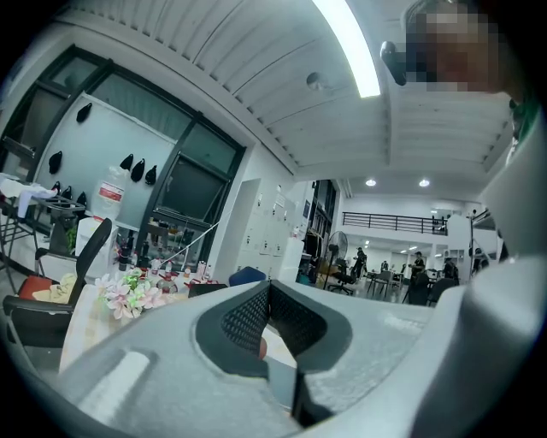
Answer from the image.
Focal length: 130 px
[request] Find the distance between pixel (386, 216) and the camera.
[reply] 5.0 m
[request] Give the depth of pixel (215, 152) relative to the camera.
[reply] 1.9 m
[request] Of pixel (306, 207) and pixel (218, 235), which one is farther from the camera?
[reply] Pixel (306, 207)
[request] How much extra depth does pixel (378, 217) have over pixel (204, 287)?
[reply] 4.7 m
[request] What's the depth to pixel (370, 208)?
[reply] 5.6 m
[request] Between pixel (215, 152) and pixel (378, 217), what's the distance?
[reply] 7.1 m
[request] How much distance lies between pixel (204, 287) and pixel (386, 216), point to point?
[reply] 7.4 m
